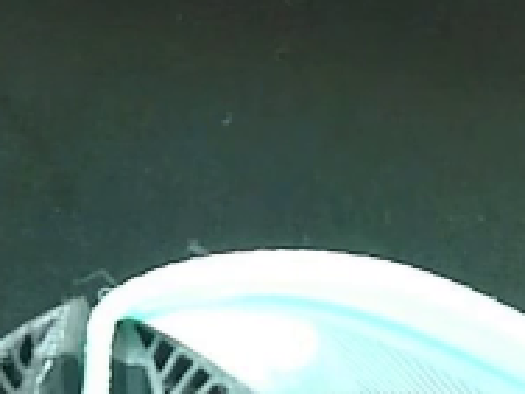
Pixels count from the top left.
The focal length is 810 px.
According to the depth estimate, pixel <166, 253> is 10 in from the camera.
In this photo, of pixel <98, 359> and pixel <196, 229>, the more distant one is pixel <196, 229>.
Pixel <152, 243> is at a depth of 10 in.
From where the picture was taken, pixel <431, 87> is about 11 in away.
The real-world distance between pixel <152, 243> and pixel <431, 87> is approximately 4 in.
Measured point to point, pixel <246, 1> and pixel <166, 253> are 4 in apart.
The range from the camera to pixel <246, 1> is 11 in.
